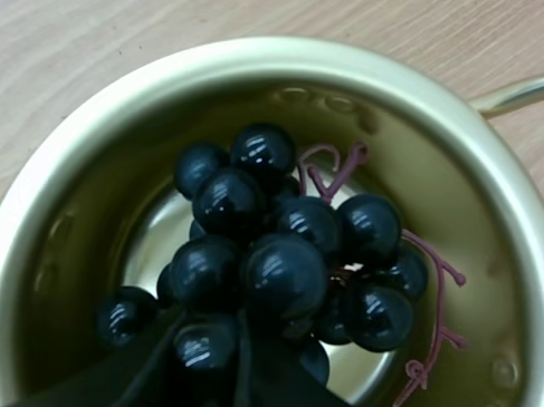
The point at column 200, row 32 is how far from the camera?
[1] 185 mm
[2] 100 mm
Answer:
1
Which would the camera see as farther away: the point at column 447, row 94 or the point at column 534, row 26?
[1] the point at column 447, row 94
[2] the point at column 534, row 26
Answer:
2
How much distance separates the camera from the point at column 190, row 366?
[1] 89 mm
[2] 137 mm
Answer:
1
